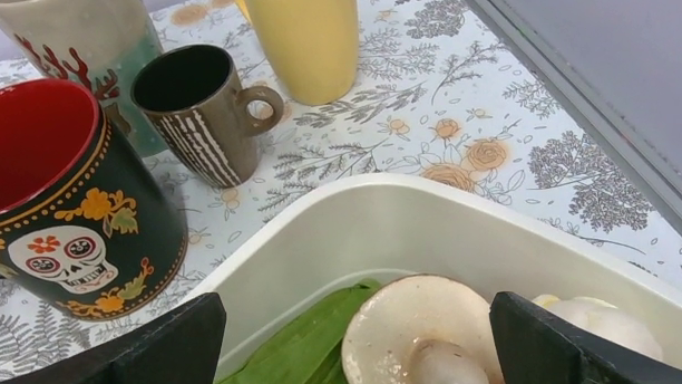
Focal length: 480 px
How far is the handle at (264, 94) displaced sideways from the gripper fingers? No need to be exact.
Left: 58 mm
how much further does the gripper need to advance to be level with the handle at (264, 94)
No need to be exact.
Roughly 183 mm
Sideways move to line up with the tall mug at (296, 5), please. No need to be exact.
Left: 40 mm
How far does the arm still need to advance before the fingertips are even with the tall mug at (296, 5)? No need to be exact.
Roughly 240 mm
